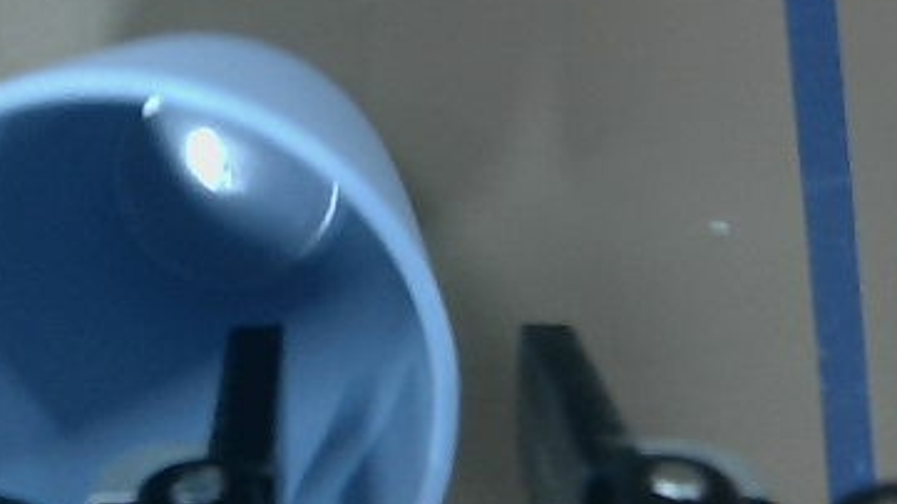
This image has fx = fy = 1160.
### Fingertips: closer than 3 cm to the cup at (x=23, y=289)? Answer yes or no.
no

